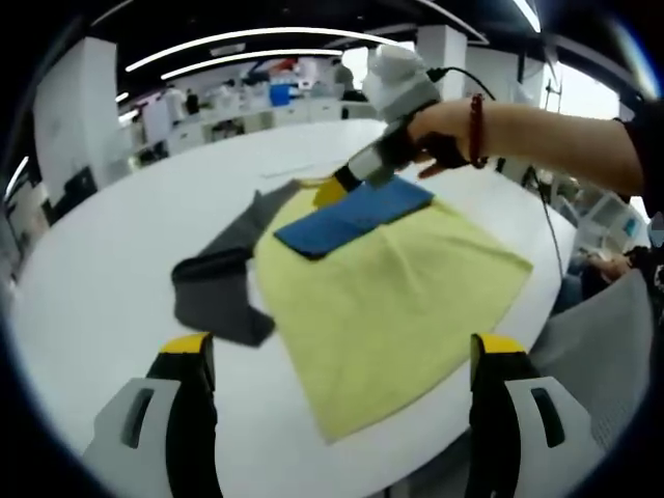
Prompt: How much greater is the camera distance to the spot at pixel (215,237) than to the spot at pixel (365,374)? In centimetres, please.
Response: 14.3 centimeters

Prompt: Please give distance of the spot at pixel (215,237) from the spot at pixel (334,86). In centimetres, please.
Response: 465.2 centimeters

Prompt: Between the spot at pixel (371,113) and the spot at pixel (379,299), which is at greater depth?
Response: the spot at pixel (371,113)

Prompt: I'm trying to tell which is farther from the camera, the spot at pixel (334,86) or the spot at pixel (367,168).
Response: the spot at pixel (334,86)

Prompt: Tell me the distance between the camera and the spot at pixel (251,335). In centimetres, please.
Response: 19.7 centimeters

